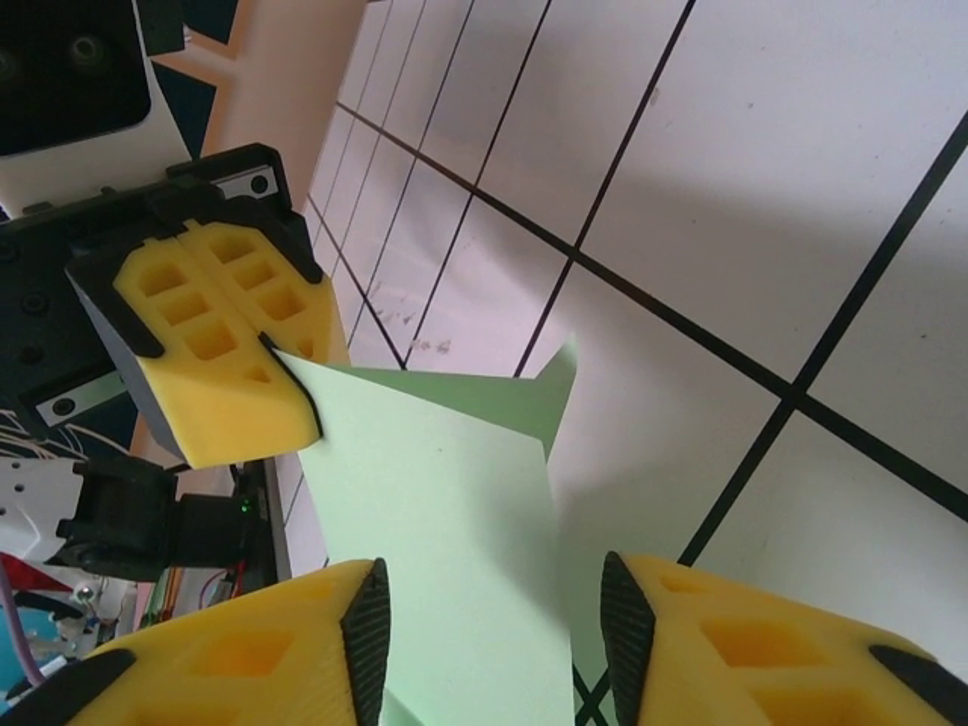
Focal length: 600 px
Which direction, left or right, aligns the end effector with the narrow pale green paper plane?
left
